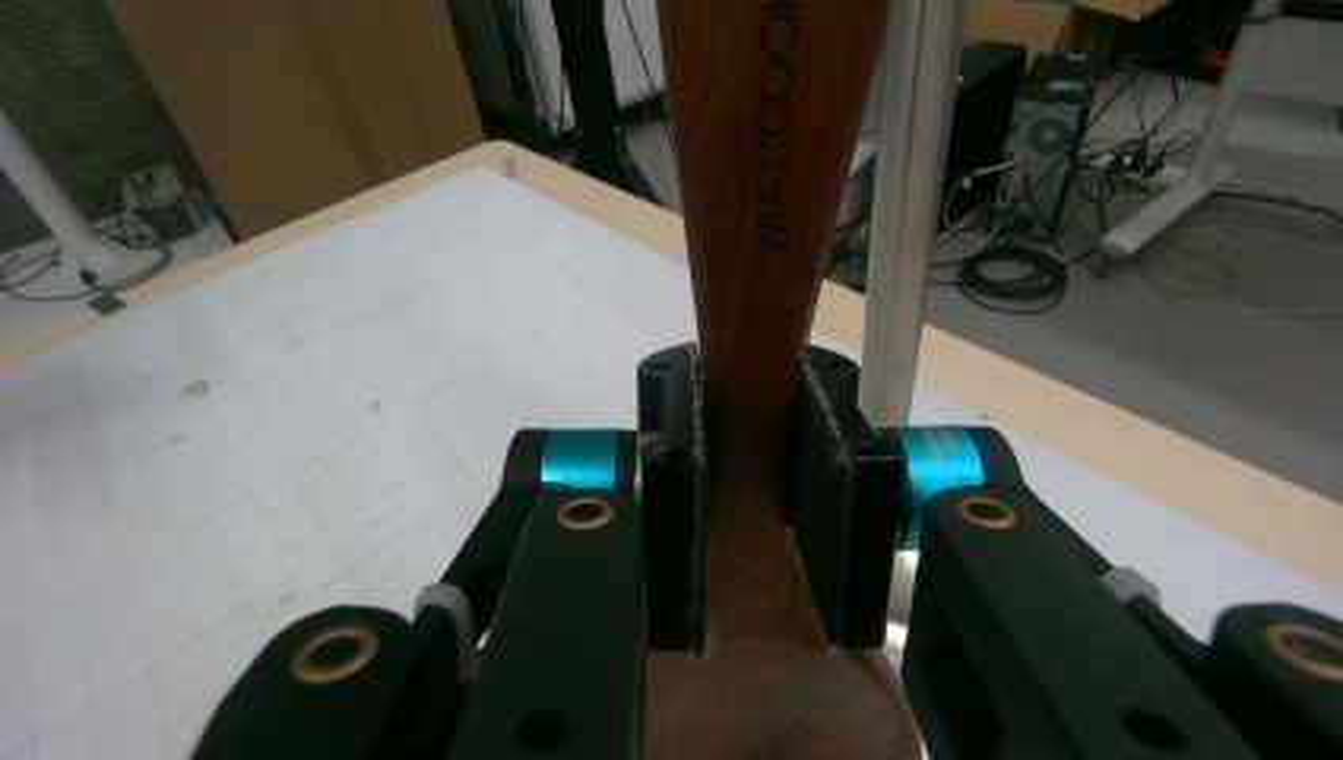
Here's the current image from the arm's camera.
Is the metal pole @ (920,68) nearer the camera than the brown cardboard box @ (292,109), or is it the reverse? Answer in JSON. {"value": "metal pole"}
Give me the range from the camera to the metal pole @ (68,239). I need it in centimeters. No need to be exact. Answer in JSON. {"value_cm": 190}
